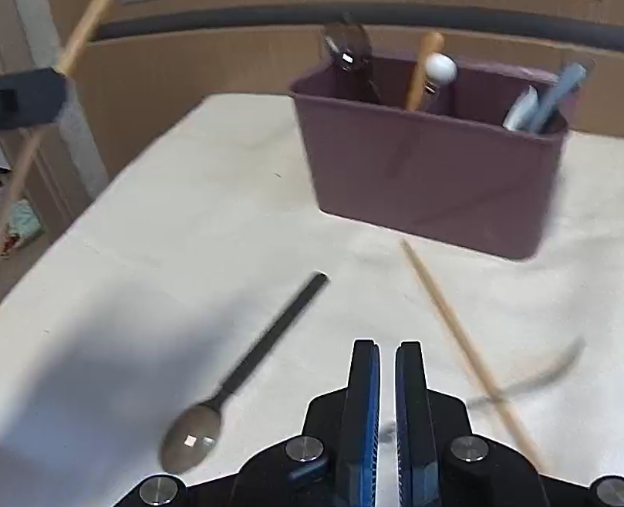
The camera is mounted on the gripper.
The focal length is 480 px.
Estimate depth: pixel 264,313. Reply in plain English. From the lens, pixel 264,313 is about 31.5 cm away.
The caddy at pixel 431,178 — depth? Reply in plain English. From the viewpoint of this photo, the caddy at pixel 431,178 is 29.5 cm away.
closer to camera: pixel 413,380 or pixel 300,16? Reply in plain English. Comparing how far pixel 413,380 and pixel 300,16 are from the camera, the nearer is pixel 413,380.
What distance separates pixel 89,137 from the camera? Reply in plain English. From the viewpoint of this photo, pixel 89,137 is 79.5 cm away.
Pixel 184,338 — depth? Reply in plain English. Pixel 184,338 sits 31.0 cm from the camera.
Tell me how far it is between pixel 413,380 and the caddy at pixel 431,178. Reply in plain English. A straight line from pixel 413,380 to the caddy at pixel 431,178 would be 21.3 cm long.
Please estimate how far pixel 172,377 lies from pixel 89,137. Reply in plain English. Pixel 172,377 and pixel 89,137 are 66.7 cm apart.
